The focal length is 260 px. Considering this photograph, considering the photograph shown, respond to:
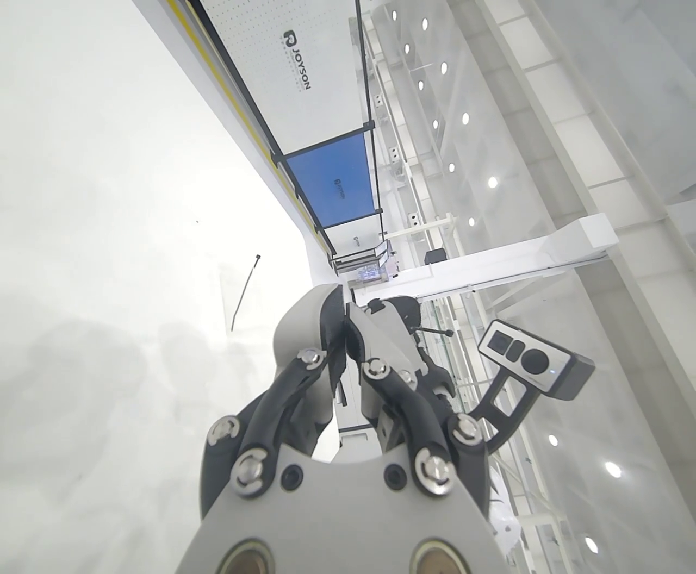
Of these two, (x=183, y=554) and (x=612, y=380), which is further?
(x=612, y=380)

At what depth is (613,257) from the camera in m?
2.292

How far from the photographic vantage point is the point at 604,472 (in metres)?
2.816

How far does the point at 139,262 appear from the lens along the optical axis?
7.88 inches

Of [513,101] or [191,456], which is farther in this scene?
[513,101]

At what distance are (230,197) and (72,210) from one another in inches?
8.87

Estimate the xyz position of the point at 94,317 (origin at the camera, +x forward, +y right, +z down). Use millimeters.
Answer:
(160, -165, 9)

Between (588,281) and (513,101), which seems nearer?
(588,281)

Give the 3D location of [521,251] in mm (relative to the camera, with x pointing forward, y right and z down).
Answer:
(2792, 2039, -595)

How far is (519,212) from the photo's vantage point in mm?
3431

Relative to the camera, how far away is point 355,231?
3402mm

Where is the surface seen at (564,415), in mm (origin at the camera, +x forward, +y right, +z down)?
(3344, 3067, 1556)

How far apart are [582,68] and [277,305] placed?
4088 mm

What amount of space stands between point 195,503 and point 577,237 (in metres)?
3.310

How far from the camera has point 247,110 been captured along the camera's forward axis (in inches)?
70.96

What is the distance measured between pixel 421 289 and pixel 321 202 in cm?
165.6

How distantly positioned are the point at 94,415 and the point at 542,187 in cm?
423.2

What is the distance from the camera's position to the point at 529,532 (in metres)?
3.869

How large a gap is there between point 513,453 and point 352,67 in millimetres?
5929

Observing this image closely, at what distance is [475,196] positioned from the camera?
13.565 ft

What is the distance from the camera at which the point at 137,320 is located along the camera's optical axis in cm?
18.8

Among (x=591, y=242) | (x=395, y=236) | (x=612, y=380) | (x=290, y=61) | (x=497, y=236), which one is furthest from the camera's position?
(x=395, y=236)

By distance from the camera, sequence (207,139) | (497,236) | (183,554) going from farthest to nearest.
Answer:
1. (497,236)
2. (207,139)
3. (183,554)
